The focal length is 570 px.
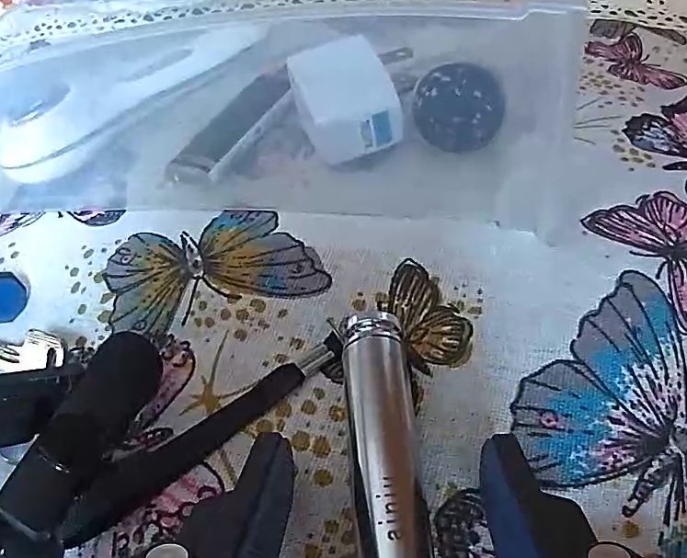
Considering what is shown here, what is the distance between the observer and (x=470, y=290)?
0.15 metres

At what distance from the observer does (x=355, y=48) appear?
0.13m

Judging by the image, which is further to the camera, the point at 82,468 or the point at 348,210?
the point at 348,210

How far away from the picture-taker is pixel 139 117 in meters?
0.17

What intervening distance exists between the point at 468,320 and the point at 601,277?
0.04 m

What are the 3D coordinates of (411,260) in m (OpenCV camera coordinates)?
(0.020, -0.005, 0.165)

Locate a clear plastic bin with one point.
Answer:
(545,163)

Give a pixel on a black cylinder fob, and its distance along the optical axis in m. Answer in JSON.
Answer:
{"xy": [85, 417], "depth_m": 0.123}

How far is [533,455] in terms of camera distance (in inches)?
4.70

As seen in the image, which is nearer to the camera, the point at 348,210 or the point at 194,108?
the point at 194,108

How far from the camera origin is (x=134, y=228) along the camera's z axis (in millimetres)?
196

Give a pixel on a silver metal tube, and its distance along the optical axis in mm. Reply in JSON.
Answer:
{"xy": [393, 531], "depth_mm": 103}

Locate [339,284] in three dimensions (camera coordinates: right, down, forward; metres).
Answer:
(-0.001, 0.002, 0.163)

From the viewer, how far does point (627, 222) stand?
16.3cm

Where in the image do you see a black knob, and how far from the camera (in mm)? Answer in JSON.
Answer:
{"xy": [459, 107], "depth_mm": 141}

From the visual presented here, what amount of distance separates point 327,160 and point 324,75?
3.0 cm

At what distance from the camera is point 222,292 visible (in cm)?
16.7

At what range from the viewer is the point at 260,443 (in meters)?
0.11

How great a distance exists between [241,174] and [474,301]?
8.4 centimetres

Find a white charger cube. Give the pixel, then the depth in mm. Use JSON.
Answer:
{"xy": [348, 100], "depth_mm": 148}

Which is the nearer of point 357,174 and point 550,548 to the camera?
point 550,548

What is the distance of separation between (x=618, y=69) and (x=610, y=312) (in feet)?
0.48
